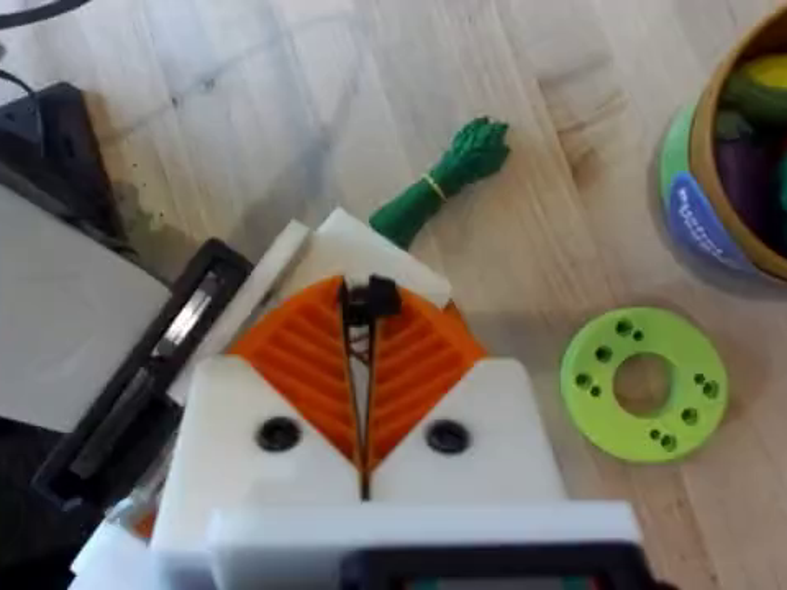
To fit around the green disc at pixel (638, 385), the fingers should spread 8.9cm.
The green disc at pixel (638, 385) lies at roughly 35.5cm from the camera.
From where the picture was taken, the bucket at pixel (769, 156) is about 29.9cm away.
